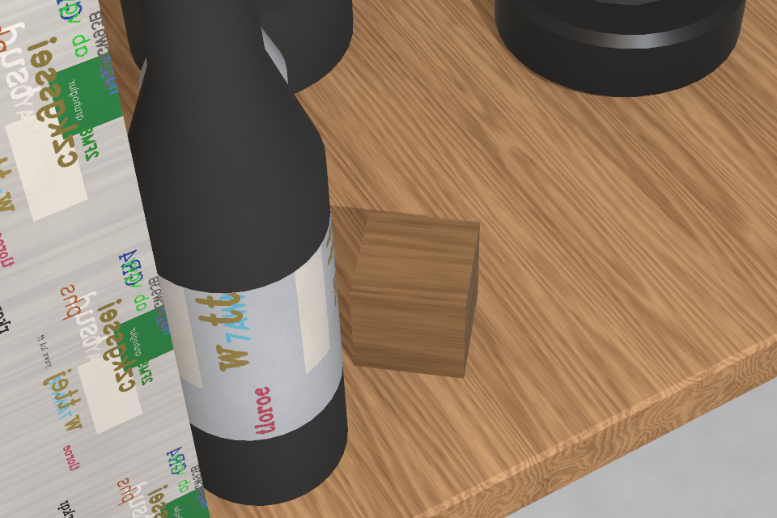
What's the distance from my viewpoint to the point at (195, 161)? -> ~41.1 centimeters.
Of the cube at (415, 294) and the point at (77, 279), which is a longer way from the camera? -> The cube at (415, 294).
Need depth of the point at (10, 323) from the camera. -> ~36.3 centimeters.
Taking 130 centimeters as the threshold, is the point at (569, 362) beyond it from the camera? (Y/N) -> N.
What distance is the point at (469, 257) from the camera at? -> ~54.5 centimeters.
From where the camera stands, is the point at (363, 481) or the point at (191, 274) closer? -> The point at (191, 274).
